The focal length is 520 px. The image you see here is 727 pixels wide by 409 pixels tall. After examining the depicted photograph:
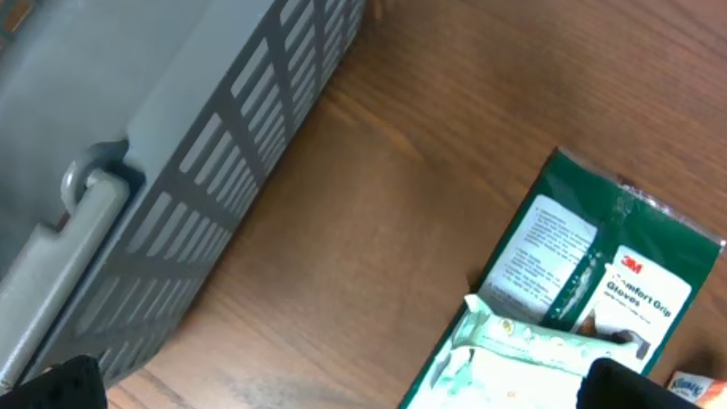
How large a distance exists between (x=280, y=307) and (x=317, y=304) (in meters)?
0.028

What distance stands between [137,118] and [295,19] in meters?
0.103

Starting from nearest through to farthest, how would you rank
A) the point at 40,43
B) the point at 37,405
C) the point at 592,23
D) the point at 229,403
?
the point at 37,405, the point at 229,403, the point at 40,43, the point at 592,23

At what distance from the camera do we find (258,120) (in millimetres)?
252

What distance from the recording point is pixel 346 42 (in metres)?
0.371

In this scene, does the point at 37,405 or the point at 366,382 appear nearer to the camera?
the point at 37,405

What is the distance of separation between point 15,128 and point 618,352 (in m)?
0.479

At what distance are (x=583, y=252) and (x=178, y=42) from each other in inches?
13.88

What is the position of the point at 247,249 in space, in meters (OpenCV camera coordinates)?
(-0.091, 0.035, 0.398)

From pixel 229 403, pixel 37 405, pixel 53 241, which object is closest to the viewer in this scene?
pixel 37 405

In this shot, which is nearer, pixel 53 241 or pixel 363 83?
pixel 53 241

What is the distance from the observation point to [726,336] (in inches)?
15.52

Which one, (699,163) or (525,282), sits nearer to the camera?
(525,282)

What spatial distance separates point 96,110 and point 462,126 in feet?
0.955

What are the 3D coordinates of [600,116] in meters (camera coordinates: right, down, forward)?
(0.191, -0.071, 0.427)

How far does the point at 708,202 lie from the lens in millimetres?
414

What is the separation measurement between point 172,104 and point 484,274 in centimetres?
30.3

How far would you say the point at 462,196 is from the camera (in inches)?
16.15

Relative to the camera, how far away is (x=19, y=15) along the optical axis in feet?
1.288

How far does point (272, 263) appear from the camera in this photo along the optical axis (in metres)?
0.396

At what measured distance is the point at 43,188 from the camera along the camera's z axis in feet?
1.255

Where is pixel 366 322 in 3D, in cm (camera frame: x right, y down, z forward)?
(0.2, 8.8, 38.9)

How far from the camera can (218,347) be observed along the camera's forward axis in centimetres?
38.3
